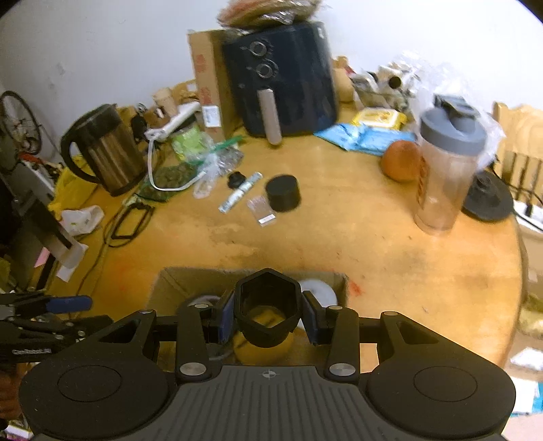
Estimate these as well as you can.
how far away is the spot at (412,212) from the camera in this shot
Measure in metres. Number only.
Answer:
0.370
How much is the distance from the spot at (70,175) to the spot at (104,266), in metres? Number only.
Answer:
0.483
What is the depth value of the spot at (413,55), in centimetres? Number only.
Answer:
50.7
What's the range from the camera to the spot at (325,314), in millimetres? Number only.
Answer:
106
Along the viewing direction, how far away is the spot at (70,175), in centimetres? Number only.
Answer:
67.6
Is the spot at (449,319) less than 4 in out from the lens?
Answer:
No.
